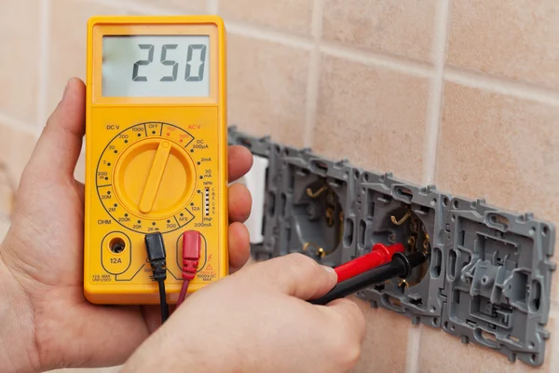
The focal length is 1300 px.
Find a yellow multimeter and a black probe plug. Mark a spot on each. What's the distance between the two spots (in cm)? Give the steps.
Yellow multimeter: pixel (154, 153), depth ~ 59.7 cm
Black probe plug: pixel (374, 276), depth ~ 57.0 cm
Gap in the image plane ~ 11.3 cm
Depth gap = 59.7 - 57.0 = 2.7 cm
Distance = sqrt(gap in the image plane**2 + depth gap**2) = sqrt(11.3**2 + 2.7**2) = 11.6 cm
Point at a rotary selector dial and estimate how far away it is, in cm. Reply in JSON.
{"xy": [148, 177], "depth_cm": 59.2}
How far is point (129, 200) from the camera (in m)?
0.594
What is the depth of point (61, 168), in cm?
62.5
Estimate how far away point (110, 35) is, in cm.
60.0
